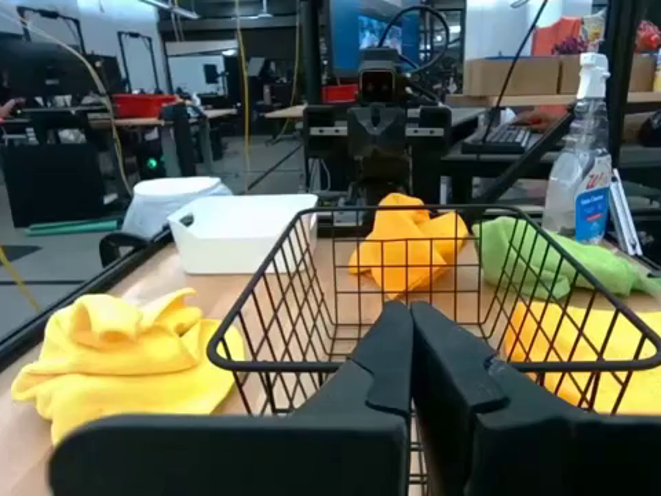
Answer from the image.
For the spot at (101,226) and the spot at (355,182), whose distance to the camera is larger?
The spot at (101,226).
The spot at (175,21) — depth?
5.41 m.
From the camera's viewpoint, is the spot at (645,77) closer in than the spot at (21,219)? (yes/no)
Yes.
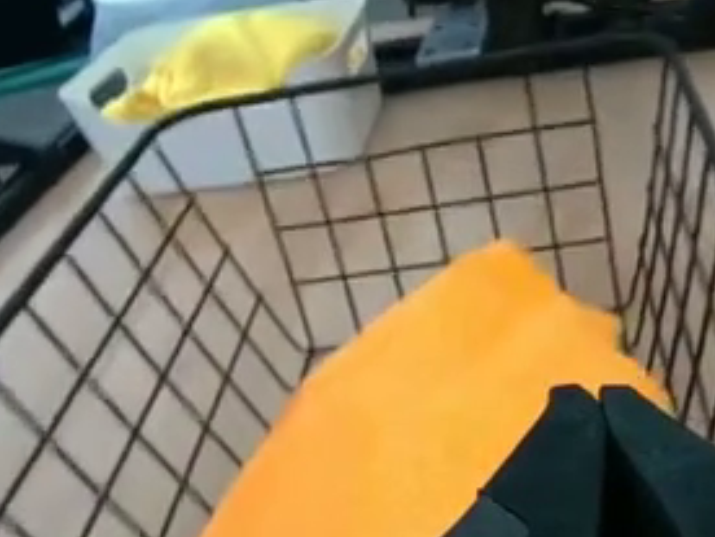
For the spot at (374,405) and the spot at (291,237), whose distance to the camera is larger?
The spot at (291,237).
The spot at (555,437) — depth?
0.09 m.
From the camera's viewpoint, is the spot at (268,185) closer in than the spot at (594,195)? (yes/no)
No.
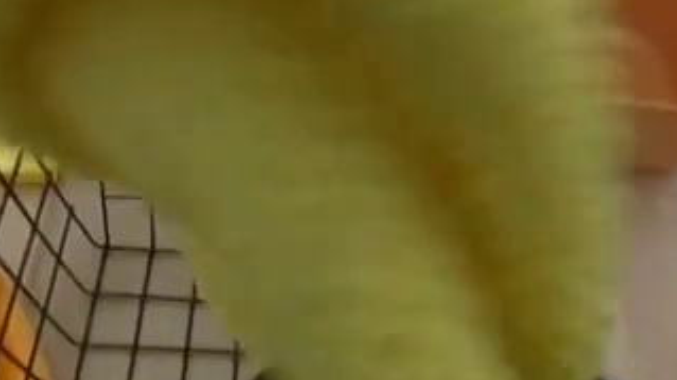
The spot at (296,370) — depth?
0.07 m.
